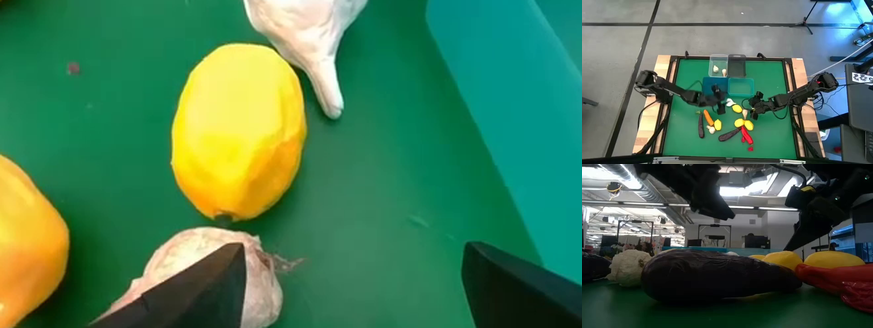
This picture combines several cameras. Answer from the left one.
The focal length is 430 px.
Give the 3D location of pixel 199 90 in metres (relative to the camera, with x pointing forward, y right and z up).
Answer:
(0.157, -0.033, 0.026)

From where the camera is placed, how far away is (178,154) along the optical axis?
0.16 m

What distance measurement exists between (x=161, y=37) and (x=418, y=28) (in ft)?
0.44

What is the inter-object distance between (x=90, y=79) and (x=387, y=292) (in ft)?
0.57

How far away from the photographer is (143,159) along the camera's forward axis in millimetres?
200

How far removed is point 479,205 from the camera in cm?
18.4

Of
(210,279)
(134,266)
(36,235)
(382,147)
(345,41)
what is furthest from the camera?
(345,41)

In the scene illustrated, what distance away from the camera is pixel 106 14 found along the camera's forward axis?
24.0cm

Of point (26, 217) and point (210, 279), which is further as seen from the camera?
point (26, 217)

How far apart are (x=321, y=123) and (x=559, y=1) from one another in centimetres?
15.1

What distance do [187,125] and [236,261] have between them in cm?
7.2

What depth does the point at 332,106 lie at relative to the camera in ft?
0.65

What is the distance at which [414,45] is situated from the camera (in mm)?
225

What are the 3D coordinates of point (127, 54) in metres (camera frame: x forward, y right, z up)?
(0.227, -0.083, 0.055)

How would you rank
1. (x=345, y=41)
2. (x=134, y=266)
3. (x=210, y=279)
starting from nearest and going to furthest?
(x=210, y=279), (x=134, y=266), (x=345, y=41)

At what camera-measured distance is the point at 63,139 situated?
206 mm

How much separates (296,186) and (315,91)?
0.143ft

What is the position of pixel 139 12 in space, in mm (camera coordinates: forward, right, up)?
(240, -81, 81)

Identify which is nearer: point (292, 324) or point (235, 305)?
point (235, 305)

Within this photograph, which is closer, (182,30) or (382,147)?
(382,147)

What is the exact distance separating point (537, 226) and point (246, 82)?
0.13 m

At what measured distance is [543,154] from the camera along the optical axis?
0.496 feet

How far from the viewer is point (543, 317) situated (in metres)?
0.07
